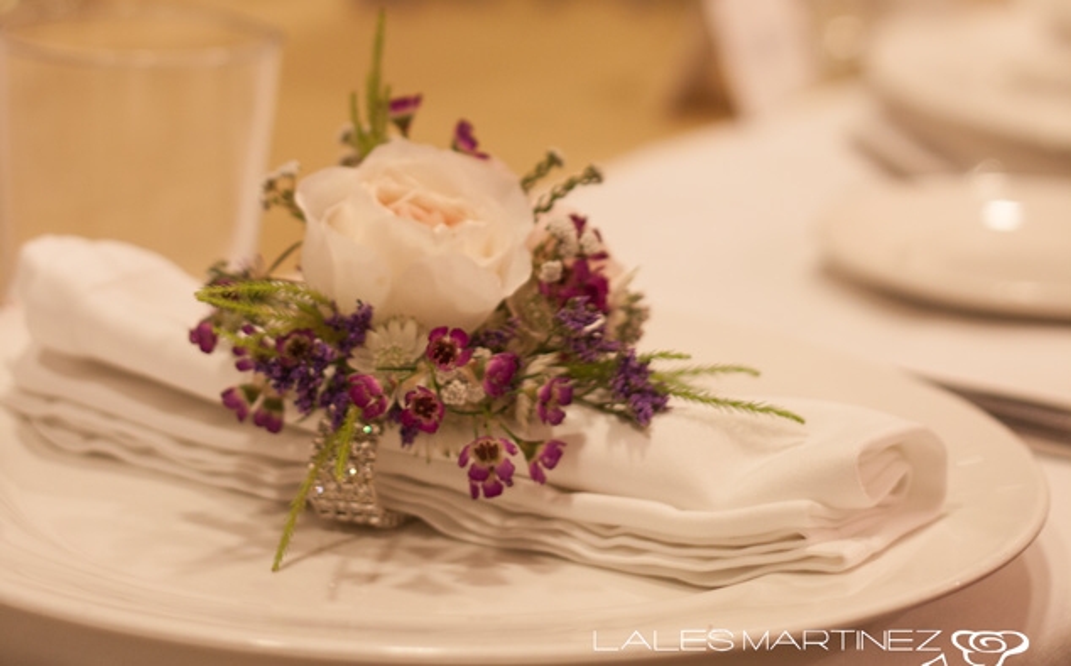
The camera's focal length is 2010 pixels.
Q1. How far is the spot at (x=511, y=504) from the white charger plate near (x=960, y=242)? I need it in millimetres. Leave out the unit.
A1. 387

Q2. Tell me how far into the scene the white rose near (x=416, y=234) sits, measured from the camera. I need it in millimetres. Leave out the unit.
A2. 530

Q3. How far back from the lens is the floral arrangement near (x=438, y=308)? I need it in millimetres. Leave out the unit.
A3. 538

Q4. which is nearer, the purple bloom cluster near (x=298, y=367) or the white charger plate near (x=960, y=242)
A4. purple bloom cluster

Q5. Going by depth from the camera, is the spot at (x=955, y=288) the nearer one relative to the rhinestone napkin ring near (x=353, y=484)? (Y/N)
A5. N.

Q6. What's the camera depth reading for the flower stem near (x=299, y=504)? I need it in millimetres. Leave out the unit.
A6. 519

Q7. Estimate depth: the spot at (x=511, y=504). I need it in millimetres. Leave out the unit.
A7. 550

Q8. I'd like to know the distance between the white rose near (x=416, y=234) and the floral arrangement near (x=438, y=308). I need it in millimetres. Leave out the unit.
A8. 22

